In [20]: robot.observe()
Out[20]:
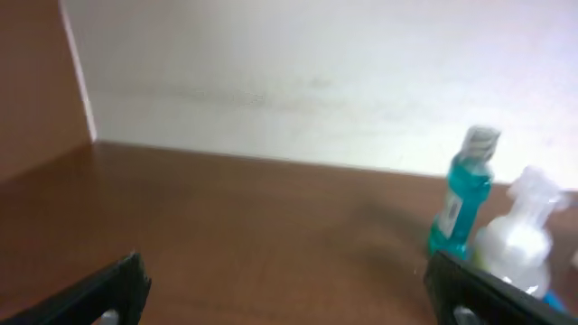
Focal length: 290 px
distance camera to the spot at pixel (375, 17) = 51.5 cm
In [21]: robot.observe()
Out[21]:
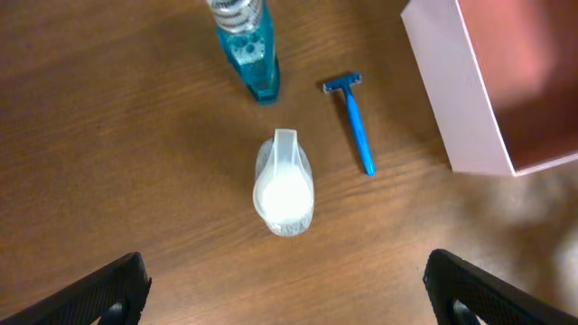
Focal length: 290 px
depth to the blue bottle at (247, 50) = 20.1 cm
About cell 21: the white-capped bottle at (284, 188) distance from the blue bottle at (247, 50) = 10.1 cm
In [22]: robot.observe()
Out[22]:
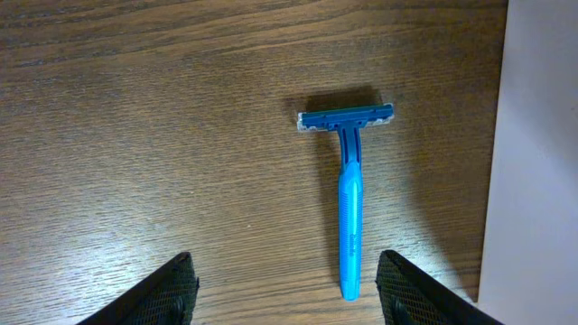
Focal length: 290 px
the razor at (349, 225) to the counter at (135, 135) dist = 11.3 cm
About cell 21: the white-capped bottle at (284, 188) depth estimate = 16.7 cm
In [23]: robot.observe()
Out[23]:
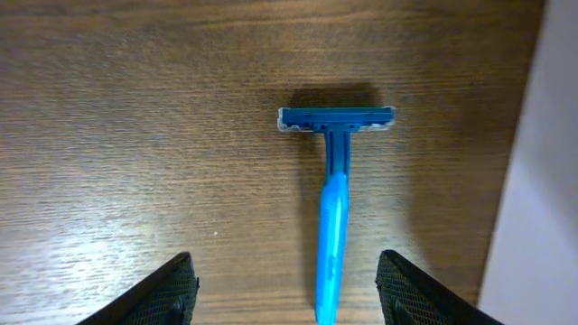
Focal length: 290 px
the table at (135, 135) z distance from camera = 12.1 cm
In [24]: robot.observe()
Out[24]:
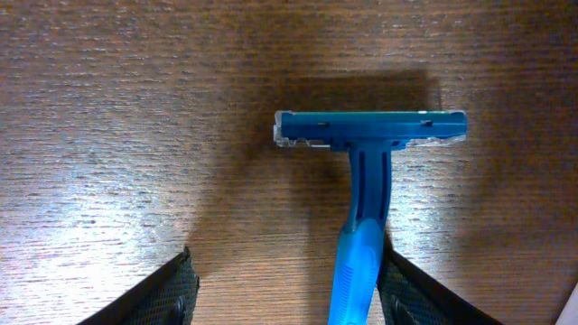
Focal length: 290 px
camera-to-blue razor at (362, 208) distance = 6.8 cm
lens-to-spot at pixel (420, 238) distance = 9.2 cm
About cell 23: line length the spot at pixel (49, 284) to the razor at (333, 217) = 15.3 cm
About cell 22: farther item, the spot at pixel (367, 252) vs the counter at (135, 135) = the spot at pixel (367, 252)
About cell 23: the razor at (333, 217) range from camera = 11.6 cm
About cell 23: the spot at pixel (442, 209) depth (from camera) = 13.5 cm
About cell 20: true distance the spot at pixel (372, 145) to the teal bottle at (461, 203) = 28.7 cm
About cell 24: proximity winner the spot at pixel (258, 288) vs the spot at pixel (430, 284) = the spot at pixel (430, 284)
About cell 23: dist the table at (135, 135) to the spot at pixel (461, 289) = 17.6 cm
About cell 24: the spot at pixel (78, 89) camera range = 7.2 cm
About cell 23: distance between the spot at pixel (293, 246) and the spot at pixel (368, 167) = 5.3 cm
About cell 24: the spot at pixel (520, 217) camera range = 8.8 cm
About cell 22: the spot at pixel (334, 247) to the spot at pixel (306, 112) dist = 8.0 cm
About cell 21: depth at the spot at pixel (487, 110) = 24.1 cm
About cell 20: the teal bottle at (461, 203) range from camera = 34.5 cm
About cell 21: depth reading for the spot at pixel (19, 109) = 34.4 cm
